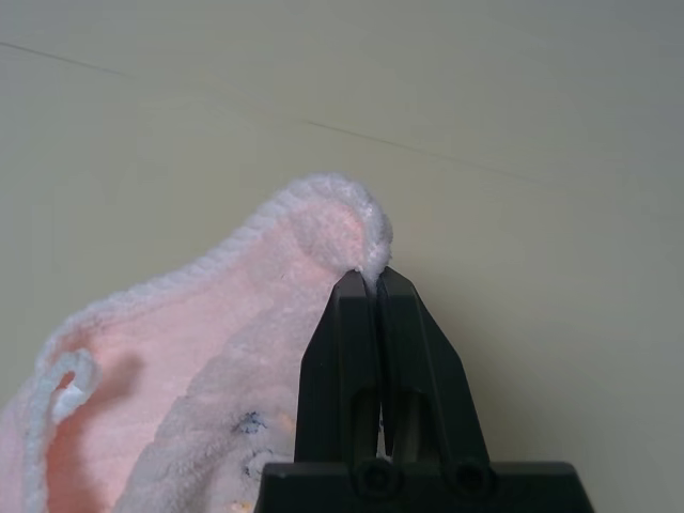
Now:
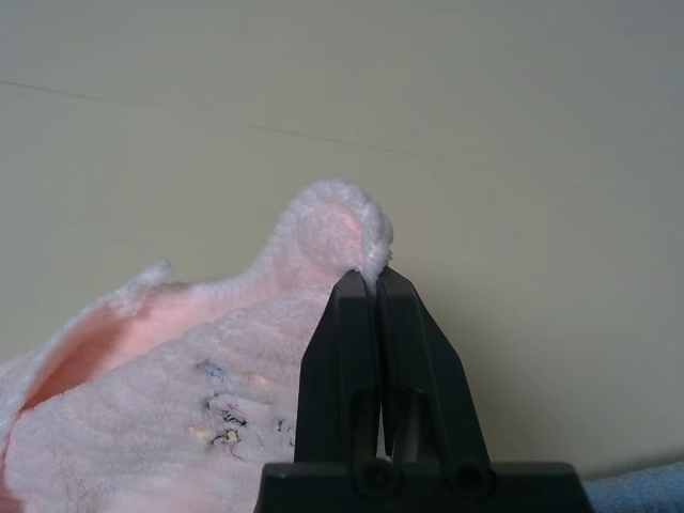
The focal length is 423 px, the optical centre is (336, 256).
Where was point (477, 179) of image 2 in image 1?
[532, 193]
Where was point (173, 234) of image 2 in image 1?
[207, 235]
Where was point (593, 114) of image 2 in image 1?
[656, 130]
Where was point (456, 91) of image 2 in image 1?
[511, 97]
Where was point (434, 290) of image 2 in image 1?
[486, 310]
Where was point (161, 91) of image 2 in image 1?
[196, 80]
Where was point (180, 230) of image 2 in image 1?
[214, 231]
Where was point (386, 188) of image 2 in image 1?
[435, 198]
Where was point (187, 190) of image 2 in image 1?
[222, 189]
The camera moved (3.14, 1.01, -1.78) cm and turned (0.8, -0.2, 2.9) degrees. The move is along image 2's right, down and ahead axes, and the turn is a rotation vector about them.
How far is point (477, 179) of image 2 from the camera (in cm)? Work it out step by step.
Same point in image 1: (532, 193)
Lens distortion: small
Without the rotation = (532, 193) rotated by (-0.8, 0.2, -2.9) degrees = (530, 189)
Disparity in x = 530 - 477 = 53 px
Pixels from centre = 530 - 336 = 194 px
Depth = (focal length * move right - pixels from centre * move ahead) / disparity = (423 * 3.14 - 194 * (-1.78)) / 53 = (1328.22 - (-345.32)) / 53 = 1673.54 / 53 = 31.6 cm
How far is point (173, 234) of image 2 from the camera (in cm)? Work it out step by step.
Same point in image 1: (207, 235)
Lens distortion: small
Without the rotation = (207, 235) rotated by (-0.8, 0.2, -2.9) degrees = (208, 247)
Disparity in x = 208 - 173 = 35 px
Pixels from centre = 208 - 336 = -128 px
Depth = (focal length * move right - pixels from centre * move ahead) / disparity = (423 * 3.14 - (-128) * (-1.78)) / 35 = (1328.22 - 227.84) / 35 = 1100.38 / 35 = 31.4 cm
